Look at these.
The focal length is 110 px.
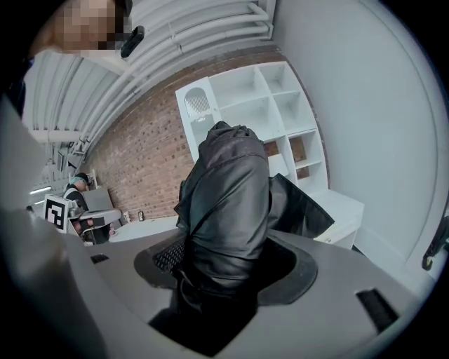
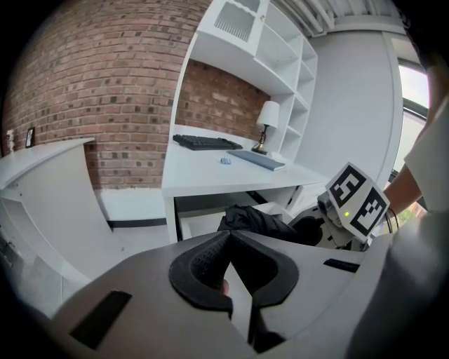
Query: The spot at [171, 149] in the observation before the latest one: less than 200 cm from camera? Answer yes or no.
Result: Yes.
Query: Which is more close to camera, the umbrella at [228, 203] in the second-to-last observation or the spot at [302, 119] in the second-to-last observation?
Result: The umbrella at [228, 203] in the second-to-last observation.
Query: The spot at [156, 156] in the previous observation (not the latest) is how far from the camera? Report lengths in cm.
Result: 119.1 cm.
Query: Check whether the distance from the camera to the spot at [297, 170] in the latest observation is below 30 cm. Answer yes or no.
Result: No.
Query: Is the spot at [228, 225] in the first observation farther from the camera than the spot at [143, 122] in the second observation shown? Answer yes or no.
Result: No.
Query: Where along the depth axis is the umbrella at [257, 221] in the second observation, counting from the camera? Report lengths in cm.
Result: 15.3 cm.
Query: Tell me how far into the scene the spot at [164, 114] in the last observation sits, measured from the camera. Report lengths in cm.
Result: 55.7 cm.
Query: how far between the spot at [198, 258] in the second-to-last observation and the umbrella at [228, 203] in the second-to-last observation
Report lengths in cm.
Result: 6.0 cm.
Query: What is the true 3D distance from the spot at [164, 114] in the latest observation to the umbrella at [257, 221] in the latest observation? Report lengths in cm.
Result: 77.2 cm.
